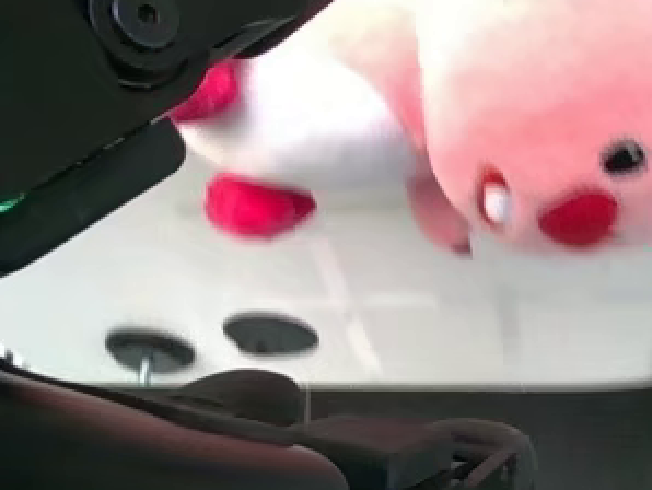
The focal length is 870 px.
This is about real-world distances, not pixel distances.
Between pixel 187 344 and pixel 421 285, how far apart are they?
16.8 centimetres

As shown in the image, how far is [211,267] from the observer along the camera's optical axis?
448 millimetres

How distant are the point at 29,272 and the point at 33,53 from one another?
41.5 centimetres

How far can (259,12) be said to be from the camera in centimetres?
9.7

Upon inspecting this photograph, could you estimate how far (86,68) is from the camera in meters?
0.083

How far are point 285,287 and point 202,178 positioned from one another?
10.3cm

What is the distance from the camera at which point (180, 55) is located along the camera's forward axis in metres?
0.090

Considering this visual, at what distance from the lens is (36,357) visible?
0.580m

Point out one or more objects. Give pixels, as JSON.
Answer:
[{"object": "doll", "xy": [629, 36]}]

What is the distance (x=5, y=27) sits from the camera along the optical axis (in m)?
0.077

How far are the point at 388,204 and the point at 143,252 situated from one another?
133 mm

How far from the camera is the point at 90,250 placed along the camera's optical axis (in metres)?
0.443

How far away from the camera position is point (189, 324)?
0.513m

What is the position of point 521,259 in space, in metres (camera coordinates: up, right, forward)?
(-0.007, 0.094, 0.413)

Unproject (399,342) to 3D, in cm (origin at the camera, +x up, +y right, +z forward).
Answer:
(-5.7, 4.3, 50.5)
